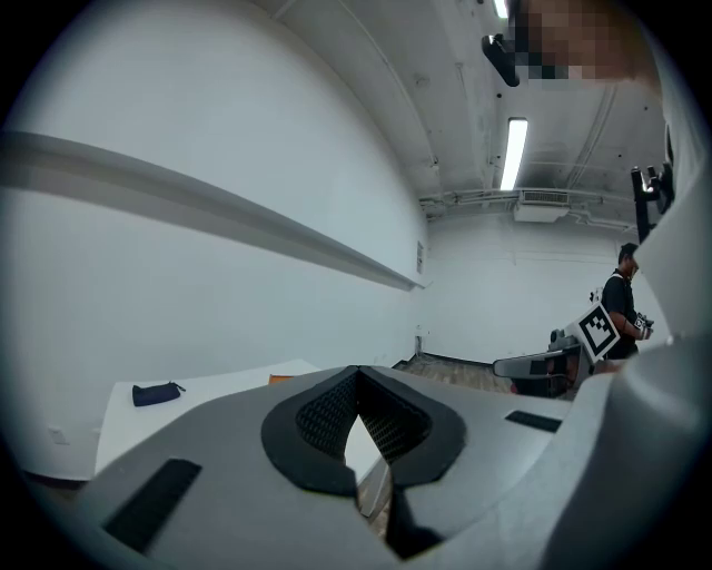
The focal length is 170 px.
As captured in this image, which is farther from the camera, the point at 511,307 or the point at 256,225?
the point at 511,307

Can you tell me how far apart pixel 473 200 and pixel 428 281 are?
71.19 inches

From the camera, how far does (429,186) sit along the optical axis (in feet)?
8.234

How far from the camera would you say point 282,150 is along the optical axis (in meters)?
0.702

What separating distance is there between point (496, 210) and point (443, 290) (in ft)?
6.804

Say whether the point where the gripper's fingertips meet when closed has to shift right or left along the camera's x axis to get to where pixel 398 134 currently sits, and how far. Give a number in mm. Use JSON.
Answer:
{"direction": "right", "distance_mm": 497}

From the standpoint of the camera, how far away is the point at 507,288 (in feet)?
8.479

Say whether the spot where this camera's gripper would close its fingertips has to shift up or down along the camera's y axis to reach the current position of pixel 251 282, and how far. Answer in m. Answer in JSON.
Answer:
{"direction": "up", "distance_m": 0.069}

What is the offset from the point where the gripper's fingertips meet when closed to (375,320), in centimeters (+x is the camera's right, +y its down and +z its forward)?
(20.2, 35.6, 182.3)

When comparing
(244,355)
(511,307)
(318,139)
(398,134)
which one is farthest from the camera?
(511,307)

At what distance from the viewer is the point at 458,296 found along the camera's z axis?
10.033 feet

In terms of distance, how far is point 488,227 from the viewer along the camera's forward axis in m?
2.836

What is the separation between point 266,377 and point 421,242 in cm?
306.9

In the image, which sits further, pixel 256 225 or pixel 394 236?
pixel 394 236

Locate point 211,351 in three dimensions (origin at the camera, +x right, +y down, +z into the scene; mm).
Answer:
(-701, 319, 629)

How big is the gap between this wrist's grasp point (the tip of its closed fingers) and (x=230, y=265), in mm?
880

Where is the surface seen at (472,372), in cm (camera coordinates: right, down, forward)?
(199.3, 151.9, 239.5)

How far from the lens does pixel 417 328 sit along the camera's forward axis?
327.8 cm

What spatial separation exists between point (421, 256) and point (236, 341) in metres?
2.978

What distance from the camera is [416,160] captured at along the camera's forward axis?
2.007 meters

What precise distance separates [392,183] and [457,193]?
142.0 cm

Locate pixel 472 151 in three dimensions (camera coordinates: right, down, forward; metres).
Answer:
(1.654, -1.924, 1.758)

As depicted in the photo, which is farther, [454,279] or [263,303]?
[454,279]

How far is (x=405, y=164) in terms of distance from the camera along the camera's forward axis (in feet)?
6.918

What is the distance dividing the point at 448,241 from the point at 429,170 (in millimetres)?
1612

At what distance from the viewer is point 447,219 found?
330.4cm

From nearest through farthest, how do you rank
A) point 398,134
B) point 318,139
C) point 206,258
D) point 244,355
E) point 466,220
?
point 206,258 → point 244,355 → point 318,139 → point 398,134 → point 466,220
